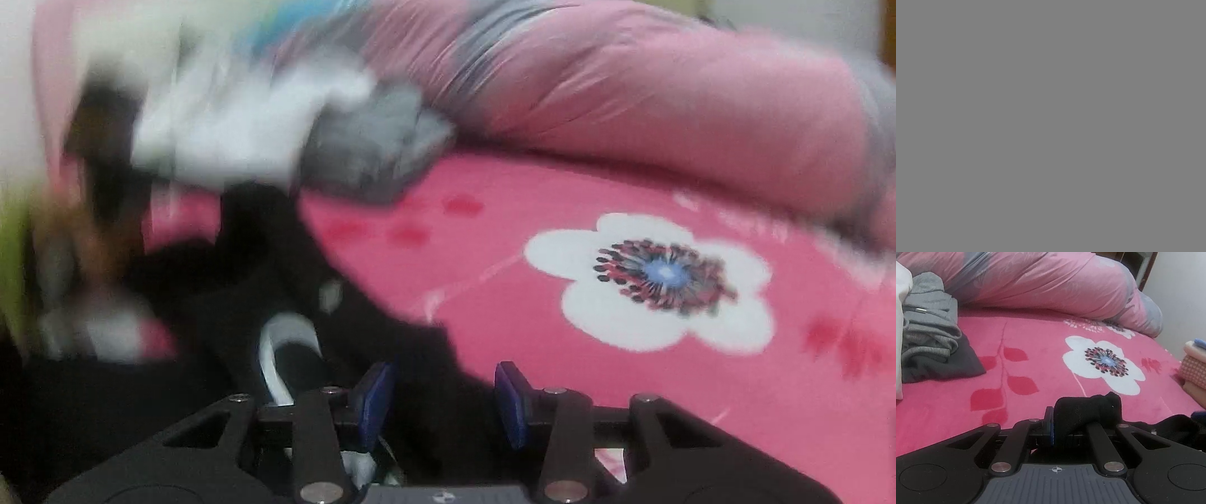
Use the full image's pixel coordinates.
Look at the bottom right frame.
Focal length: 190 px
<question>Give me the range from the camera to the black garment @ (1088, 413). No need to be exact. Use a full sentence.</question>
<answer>The camera is separated from the black garment @ (1088, 413) by 10 cm.</answer>
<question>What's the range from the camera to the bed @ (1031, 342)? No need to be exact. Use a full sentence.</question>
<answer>Looking through the camera, the bed @ (1031, 342) is about 40 cm away.</answer>
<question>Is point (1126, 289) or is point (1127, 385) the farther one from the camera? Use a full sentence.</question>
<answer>Comparing how far point (1126, 289) and point (1127, 385) are from the camera, the farther is point (1126, 289).</answer>
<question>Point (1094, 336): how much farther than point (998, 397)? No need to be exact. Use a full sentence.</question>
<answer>In this image, point (1094, 336) is behind point (998, 397) by roughly 31 cm.</answer>
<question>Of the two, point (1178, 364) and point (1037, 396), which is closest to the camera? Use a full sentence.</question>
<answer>Comparing point (1178, 364) with point (1037, 396), the nearer to the camera is point (1037, 396).</answer>
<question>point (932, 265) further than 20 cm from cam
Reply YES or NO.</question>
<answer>YES</answer>
